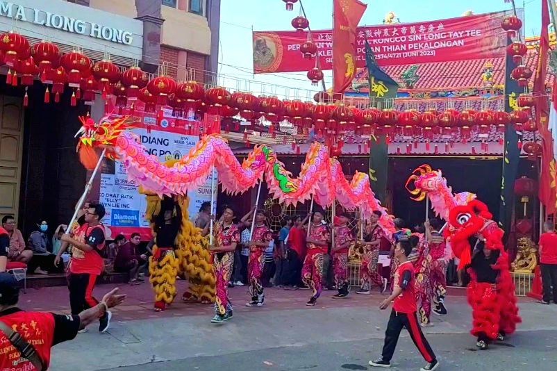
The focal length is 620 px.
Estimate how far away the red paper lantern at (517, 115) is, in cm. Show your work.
Edges: (509, 116), (528, 116)
Actual size: about 35.6 cm
Size in pixels = 528 - 509 = 19 px
Depth = focal length * actual size / size in pixels = 620 * 35.6 / 19 = 1161.7 cm
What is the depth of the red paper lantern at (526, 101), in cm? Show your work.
Edges: (517, 101), (534, 101)
Actual size: about 32.6 cm
Size in pixels = 534 - 517 = 17 px
Depth = focal length * actual size / size in pixels = 620 * 32.6 / 17 = 1188.9 cm
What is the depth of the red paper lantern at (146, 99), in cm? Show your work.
Edges: (142, 88), (153, 112)
Actual size: about 40.1 cm
Size in pixels = sqrt((153 - 142)^2 + (112 - 88)^2) = 26 px
Depth = focal length * actual size / size in pixels = 620 * 40.1 / 26 = 956.2 cm
